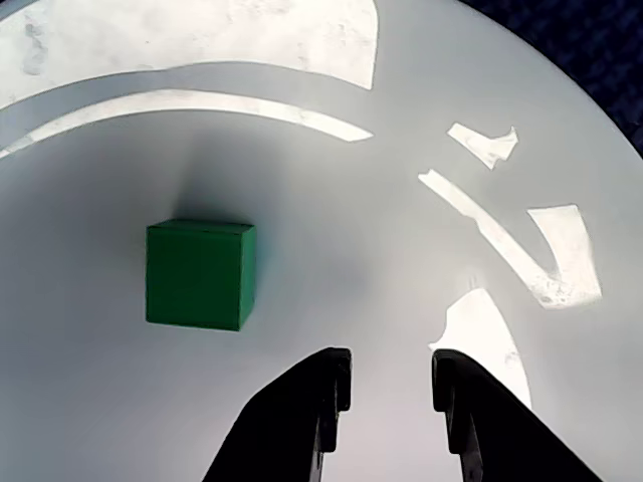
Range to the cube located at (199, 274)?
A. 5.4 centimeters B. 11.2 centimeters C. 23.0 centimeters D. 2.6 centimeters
B
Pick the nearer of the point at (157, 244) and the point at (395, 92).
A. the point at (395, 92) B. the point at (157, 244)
B
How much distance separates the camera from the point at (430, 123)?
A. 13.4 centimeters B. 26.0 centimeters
A
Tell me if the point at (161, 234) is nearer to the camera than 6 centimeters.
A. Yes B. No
B
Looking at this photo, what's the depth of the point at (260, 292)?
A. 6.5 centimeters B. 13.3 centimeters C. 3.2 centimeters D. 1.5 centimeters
B
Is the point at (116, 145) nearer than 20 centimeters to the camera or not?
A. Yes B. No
A
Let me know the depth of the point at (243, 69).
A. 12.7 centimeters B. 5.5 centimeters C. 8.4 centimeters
A
